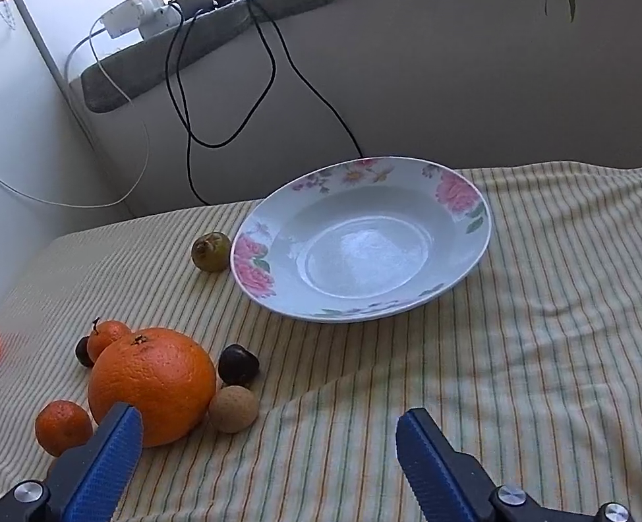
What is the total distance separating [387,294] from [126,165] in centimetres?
54.9

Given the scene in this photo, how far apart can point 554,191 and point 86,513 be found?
0.350m

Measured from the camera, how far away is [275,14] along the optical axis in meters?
0.435

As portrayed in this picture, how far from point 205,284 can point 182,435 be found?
0.480 feet

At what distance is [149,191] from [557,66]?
2.136ft

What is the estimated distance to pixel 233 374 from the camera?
0.737ft

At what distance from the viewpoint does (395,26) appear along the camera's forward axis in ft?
1.402

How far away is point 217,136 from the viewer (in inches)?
22.04

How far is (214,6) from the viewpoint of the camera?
0.536 m

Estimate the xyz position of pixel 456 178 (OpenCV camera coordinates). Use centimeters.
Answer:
(10.0, -6.1, 28.3)

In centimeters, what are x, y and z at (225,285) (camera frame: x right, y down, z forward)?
(-7.4, 1.9, 30.9)

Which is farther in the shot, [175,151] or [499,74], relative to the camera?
[175,151]

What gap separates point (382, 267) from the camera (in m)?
0.273

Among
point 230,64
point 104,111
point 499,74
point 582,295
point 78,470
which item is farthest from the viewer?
point 104,111

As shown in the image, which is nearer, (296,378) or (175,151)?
(296,378)

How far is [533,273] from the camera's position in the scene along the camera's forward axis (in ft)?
0.784

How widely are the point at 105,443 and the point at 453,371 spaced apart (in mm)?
174

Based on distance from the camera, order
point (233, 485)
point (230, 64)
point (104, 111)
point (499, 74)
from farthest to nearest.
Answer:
1. point (104, 111)
2. point (230, 64)
3. point (499, 74)
4. point (233, 485)

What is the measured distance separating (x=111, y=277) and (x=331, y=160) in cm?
33.8

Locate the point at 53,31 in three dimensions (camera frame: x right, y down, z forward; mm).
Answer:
(-422, -405, 491)

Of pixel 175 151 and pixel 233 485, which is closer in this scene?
pixel 233 485

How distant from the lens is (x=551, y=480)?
0.458 feet

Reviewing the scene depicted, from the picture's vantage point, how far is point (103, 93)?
52.4cm
